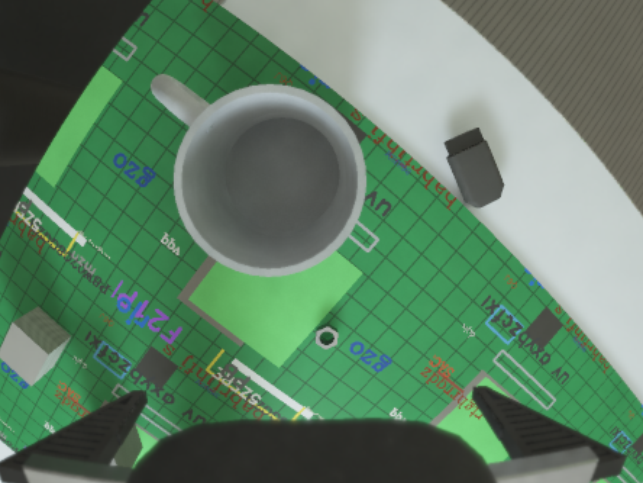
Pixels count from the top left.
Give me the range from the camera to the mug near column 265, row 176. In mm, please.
Depth: 241 mm.
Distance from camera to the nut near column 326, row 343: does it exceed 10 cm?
Yes.
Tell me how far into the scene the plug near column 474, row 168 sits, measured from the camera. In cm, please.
Roughly 24.0 cm.
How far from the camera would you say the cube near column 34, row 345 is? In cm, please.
The camera is 22.6 cm from the cube near column 34, row 345.
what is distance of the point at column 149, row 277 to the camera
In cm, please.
I'd estimate 25.3 cm.
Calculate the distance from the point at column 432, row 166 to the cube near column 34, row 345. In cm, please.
I get 26.3 cm.
